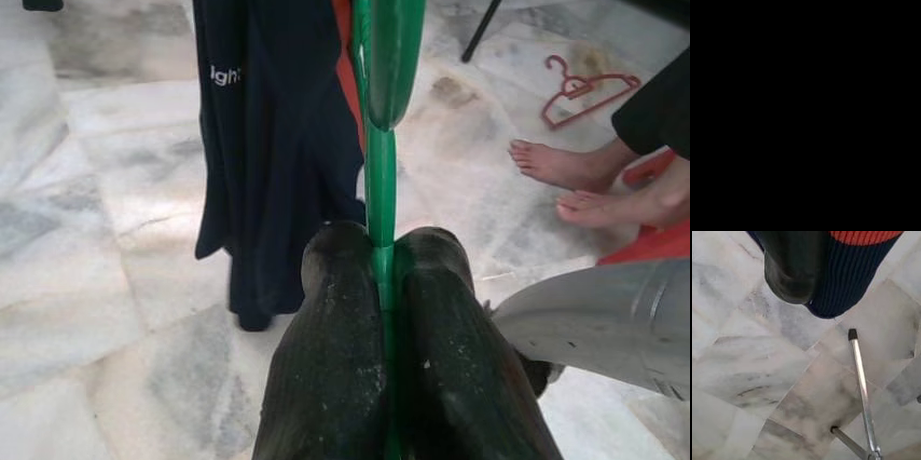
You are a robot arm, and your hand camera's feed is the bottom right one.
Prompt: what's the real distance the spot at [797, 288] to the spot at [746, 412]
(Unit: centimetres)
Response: They're about 105.2 centimetres apart.

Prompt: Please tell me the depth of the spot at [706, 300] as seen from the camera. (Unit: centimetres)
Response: Somewhere near 82.6 centimetres.

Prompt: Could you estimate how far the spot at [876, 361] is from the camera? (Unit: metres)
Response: That's 1.046 metres.

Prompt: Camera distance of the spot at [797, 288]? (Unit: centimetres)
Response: I'd say 7.9 centimetres.

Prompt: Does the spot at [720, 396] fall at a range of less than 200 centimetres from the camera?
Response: Yes.

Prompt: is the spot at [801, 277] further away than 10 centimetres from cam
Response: No.

